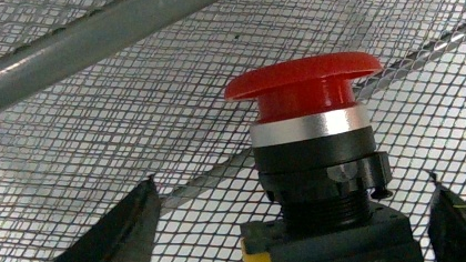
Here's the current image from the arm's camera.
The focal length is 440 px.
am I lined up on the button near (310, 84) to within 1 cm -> no
